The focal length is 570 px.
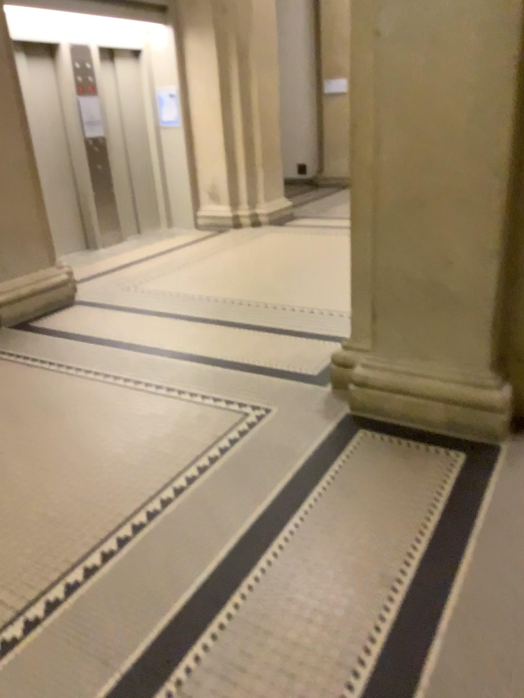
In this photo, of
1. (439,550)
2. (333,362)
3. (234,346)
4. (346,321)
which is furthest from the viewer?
(346,321)

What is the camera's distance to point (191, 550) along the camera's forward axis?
1951 millimetres

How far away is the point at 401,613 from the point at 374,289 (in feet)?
4.69

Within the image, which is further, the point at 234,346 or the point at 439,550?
the point at 234,346

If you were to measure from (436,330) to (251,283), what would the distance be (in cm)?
262

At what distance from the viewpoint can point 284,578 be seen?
182 cm

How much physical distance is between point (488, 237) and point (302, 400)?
3.94 ft

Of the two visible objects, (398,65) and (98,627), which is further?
(398,65)

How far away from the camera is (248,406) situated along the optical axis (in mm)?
2914

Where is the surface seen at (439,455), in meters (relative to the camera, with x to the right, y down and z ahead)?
(0.75, 0.48, 2.41)

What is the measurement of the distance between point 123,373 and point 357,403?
1.45 metres

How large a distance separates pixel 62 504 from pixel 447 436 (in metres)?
1.65

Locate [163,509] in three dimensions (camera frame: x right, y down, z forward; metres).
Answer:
(-0.37, 0.64, 2.17)

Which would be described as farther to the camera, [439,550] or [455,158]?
[455,158]

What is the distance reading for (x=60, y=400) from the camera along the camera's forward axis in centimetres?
311

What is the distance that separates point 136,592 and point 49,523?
21.3 inches

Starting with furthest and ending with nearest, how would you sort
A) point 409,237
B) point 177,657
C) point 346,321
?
point 346,321, point 409,237, point 177,657

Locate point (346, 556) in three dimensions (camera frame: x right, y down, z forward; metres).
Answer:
(0.28, 0.71, 1.88)

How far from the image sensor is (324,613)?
168cm

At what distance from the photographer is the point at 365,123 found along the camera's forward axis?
248 centimetres

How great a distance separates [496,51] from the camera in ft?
6.59

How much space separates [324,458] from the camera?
2.43m

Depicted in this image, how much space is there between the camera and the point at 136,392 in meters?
3.14
